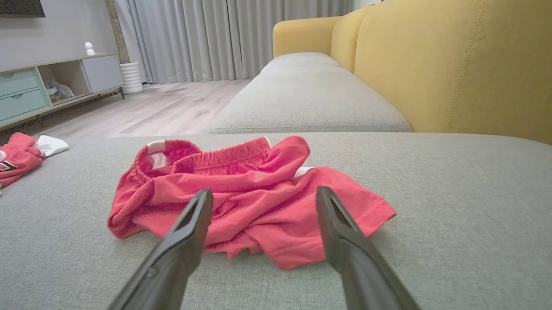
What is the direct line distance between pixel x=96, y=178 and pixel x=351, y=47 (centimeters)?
Roughly 167 centimeters
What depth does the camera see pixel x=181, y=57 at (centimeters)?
Roughly 379 centimeters
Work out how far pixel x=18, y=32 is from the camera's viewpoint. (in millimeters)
Roughly 2047 millimeters
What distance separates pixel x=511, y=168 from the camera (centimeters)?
Roughly 33 centimeters
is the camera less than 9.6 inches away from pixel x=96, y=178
No
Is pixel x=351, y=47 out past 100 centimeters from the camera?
Yes
